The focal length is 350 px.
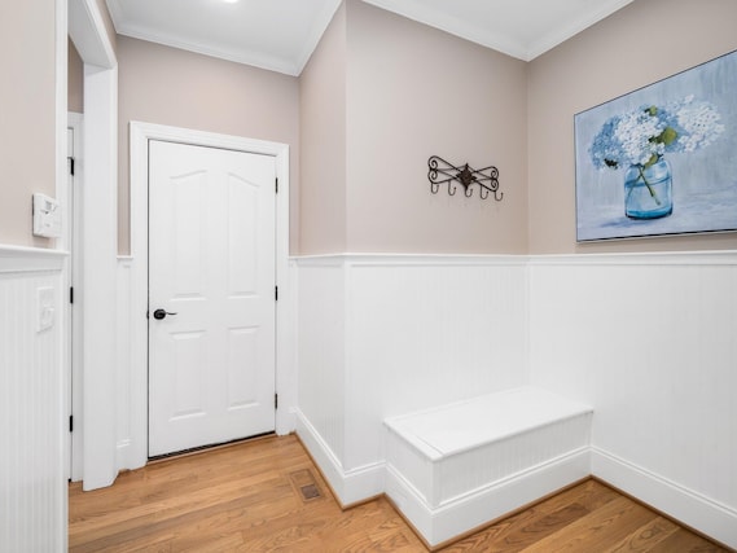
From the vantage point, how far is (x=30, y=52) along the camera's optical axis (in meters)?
0.94

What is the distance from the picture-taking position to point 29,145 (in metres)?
0.94

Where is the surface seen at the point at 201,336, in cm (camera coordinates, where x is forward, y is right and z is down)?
(222, -108, 38)

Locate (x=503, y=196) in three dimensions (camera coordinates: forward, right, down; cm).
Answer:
(230, 86, -52)

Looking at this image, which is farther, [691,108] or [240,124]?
[240,124]

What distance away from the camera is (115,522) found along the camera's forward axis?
5.28 ft

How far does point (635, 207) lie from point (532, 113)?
94cm

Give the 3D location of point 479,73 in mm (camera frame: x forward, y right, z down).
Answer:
(2205, 686, -1259)

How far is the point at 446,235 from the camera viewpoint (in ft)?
6.85

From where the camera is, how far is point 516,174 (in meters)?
2.36

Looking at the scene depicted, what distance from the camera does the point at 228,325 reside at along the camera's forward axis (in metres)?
2.29

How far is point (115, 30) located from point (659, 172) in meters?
3.02

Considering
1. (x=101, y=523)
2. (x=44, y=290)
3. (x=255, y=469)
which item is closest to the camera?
(x=44, y=290)

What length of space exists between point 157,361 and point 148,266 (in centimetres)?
59

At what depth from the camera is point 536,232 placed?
238 centimetres

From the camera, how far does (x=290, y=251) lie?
8.18 feet

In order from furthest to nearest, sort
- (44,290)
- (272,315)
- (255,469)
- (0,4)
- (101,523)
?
(272,315) > (255,469) > (101,523) > (44,290) > (0,4)

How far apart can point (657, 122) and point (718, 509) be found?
179 cm

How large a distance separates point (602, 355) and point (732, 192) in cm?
96

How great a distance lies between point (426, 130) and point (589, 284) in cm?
129

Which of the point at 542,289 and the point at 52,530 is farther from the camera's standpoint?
the point at 542,289

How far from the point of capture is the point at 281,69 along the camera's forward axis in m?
2.42
